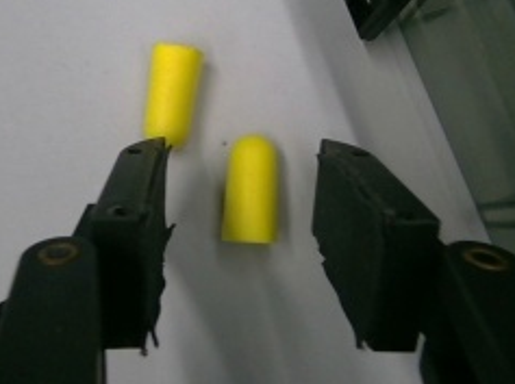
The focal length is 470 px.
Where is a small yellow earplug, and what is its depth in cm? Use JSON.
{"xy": [250, 189], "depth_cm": 10.2}
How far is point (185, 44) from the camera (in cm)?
12.1
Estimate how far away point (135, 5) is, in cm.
12.5
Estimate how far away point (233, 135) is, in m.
0.115
